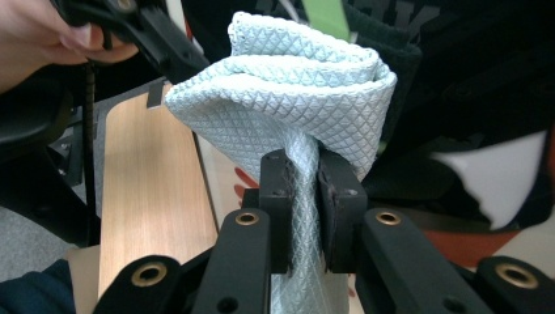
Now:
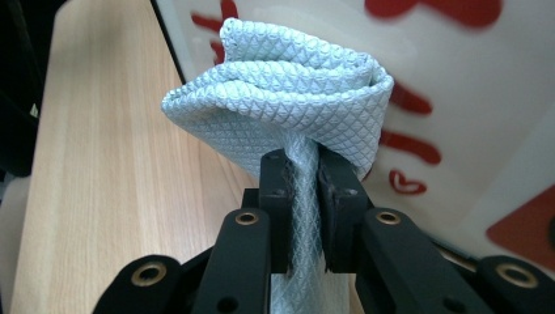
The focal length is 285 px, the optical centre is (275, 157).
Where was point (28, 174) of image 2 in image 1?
[67, 235]
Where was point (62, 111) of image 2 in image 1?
[119, 211]
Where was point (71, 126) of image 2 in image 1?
[128, 225]
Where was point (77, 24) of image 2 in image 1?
[126, 131]
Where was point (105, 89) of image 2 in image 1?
[152, 199]
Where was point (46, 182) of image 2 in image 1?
[112, 269]
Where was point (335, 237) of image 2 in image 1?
on the gripper
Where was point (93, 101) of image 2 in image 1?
[144, 207]
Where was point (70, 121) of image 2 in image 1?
[126, 221]
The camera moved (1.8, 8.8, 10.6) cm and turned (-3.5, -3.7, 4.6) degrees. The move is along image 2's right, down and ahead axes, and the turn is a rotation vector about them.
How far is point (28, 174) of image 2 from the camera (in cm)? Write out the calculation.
Same point in image 1: (67, 235)
Lens distortion: small
Corrected for the turn = (67, 235) rotated by (3.5, 3.7, -4.6) degrees = (103, 228)
Disparity in x = 103 - 28 = 75 px
Pixels from centre = 103 - 275 = -172 px
Depth = (focal length * move right - pixels from centre * move ahead) / disparity = (285 * 1.8 - (-172) * 10.6) / 75 = (513 - (-1823.2)) / 75 = 2336.2 / 75 = 31.1 cm
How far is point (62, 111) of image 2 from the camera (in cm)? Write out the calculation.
Same point in image 1: (119, 211)
Lens distortion: small
Corrected for the turn = (119, 211) rotated by (3.5, 3.7, -4.6) degrees = (147, 203)
Disparity in y = 203 - 111 = 92 px
Pixels from centre = 203 - 157 = 46 px
Depth = (focal length * move down - pixels from centre * move ahead) / disparity = (285 * 8.8 - 46 * 10.6) / 92 = (2508 - 487.6) / 92 = 2020.4 / 92 = 22.0 cm
